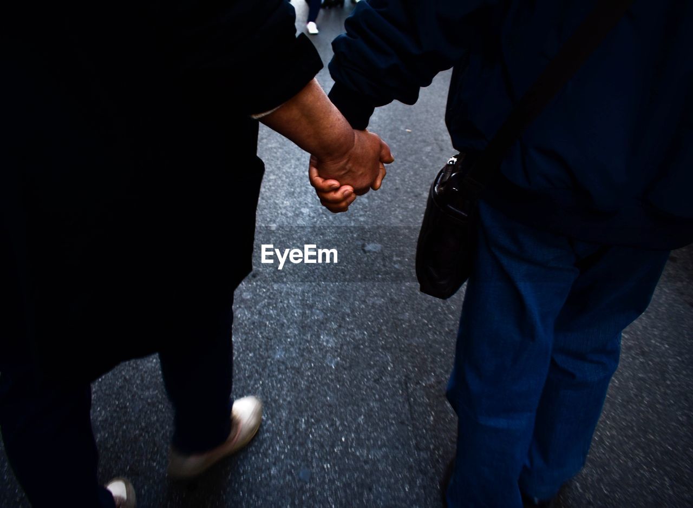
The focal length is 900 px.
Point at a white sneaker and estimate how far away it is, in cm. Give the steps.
Position in the image: (232, 445)
Endpoints: (172, 477), (261, 408)
Size in the image = √((261 − 172)² + (477 − 408)²) = 113 px
True size ≈ 25.6 cm
Depth = focal length × true size ÷ size in the image = 900 × 25.6 ÷ 113 = 203.9 cm
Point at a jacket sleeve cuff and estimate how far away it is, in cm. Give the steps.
Position in the image: (287, 77)
Endpoints: (251, 113), (314, 46)
Size in the image = √((314 − 251)² + (113 − 46)²) = 92 px
True size ≈ 14.1 cm
Depth = focal length × true size ÷ size in the image = 900 × 14.1 ÷ 92 = 137.9 cm
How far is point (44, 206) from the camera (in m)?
1.284
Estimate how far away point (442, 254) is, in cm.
168.7
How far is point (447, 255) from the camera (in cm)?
168.3
